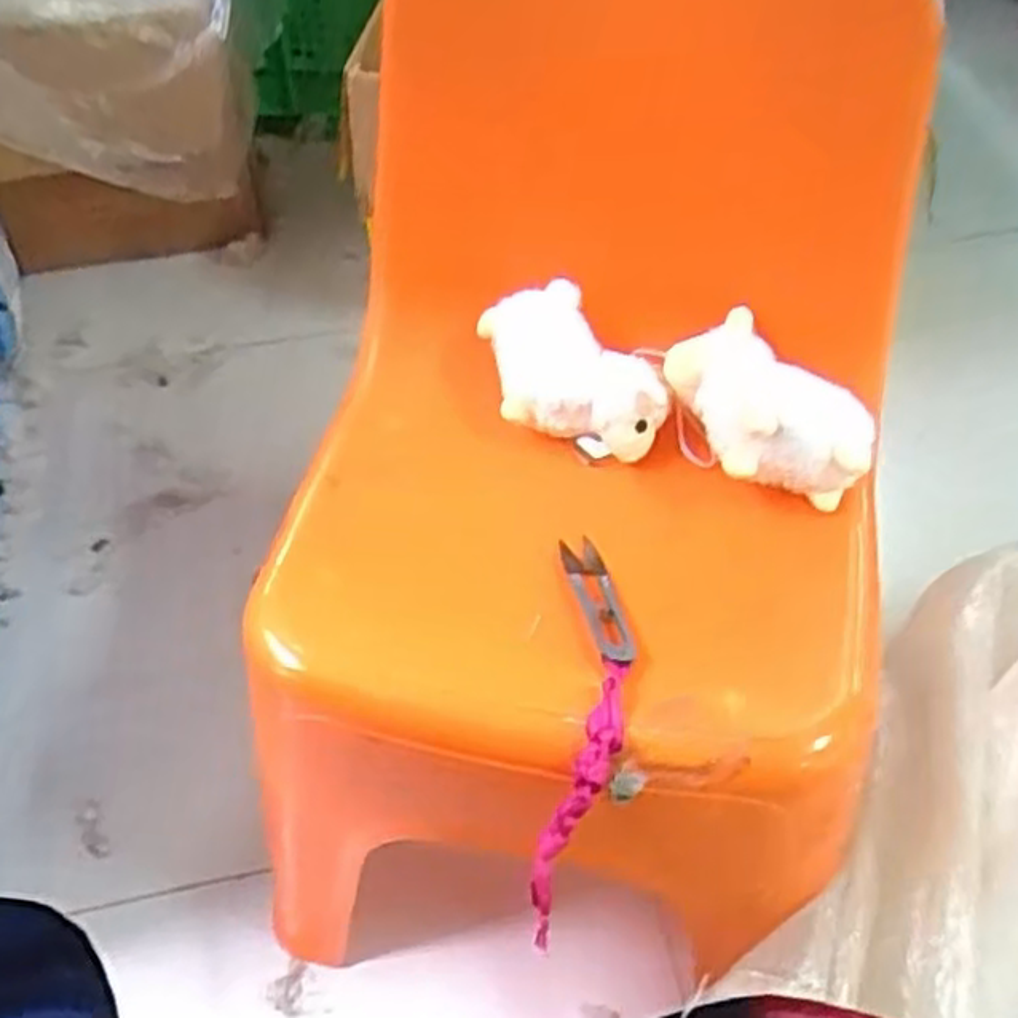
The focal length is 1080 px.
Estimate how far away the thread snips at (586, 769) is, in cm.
53.9
